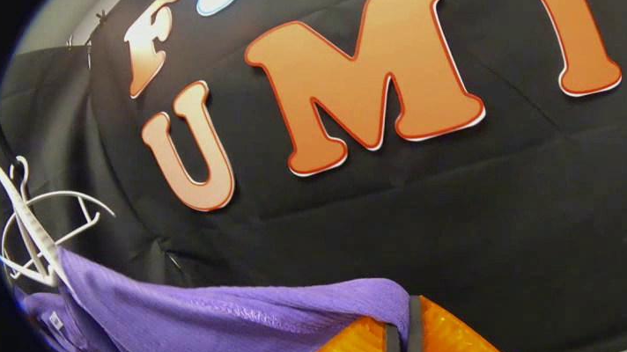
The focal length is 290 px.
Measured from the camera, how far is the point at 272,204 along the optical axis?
609mm

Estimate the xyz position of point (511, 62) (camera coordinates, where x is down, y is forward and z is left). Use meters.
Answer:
(-0.225, 0.350, -0.313)

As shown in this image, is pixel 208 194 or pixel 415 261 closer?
pixel 415 261

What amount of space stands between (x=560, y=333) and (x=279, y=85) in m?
1.099

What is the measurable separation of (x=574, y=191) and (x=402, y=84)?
1.363 ft

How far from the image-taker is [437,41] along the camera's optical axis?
0.386m

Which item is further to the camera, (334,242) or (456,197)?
(334,242)

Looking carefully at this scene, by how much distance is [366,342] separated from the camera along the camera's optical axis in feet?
0.304

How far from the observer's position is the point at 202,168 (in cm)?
64.2

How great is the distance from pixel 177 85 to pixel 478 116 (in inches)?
25.77

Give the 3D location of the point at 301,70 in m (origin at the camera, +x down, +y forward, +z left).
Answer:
(-0.212, 0.478, 0.032)

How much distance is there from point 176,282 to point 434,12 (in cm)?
109.5

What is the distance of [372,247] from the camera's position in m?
0.562

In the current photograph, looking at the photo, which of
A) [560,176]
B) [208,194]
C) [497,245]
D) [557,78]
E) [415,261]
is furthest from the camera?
[208,194]

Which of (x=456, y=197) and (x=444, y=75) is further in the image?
(x=456, y=197)

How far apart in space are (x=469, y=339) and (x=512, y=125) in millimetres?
446

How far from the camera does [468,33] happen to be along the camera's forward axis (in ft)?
1.189

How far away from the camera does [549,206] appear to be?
39.9 centimetres

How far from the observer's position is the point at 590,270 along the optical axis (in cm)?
39.6

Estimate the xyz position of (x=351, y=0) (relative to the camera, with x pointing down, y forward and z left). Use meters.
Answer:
(-0.361, 0.419, -0.041)

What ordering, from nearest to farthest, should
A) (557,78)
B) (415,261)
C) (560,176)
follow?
(557,78) < (560,176) < (415,261)

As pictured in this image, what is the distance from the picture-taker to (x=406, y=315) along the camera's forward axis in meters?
0.109

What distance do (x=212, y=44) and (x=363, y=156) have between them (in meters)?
0.439
